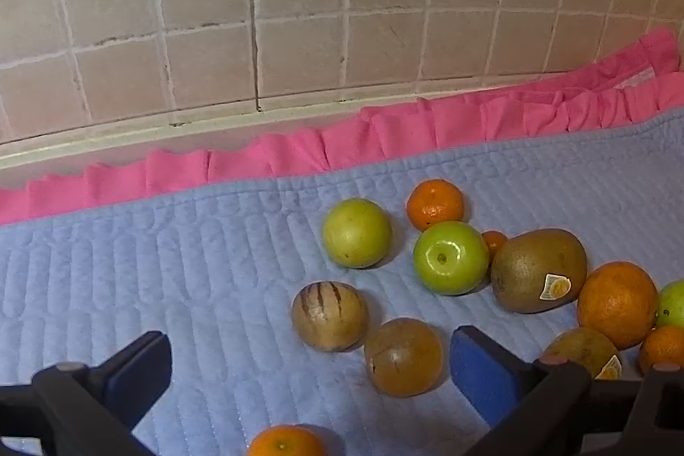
> Along the camera's axes, how far is it from the striped fruit at (329, 313) to the pink ruffle at (589, 98) in each of left/right, up/down and forward/back?
Right by 0.279 meters; up by 0.174 meters; forward by 0.190 meters
> which direction does the striped fruit at (329, 313) need to be dragged to reach the large orange at (617, 303), right or left?
Right
> In the image, should the large orange at (617, 303) move up or down to reach the pink ruffle?
Up
> Is the striped fruit at (329, 313) narrow enough for gripper fingers that max out at 0.069 meters? Return a boolean.
True
> Compared with the pink ruffle, is the large orange at (617, 303) closer to the camera or farther from it?
Closer
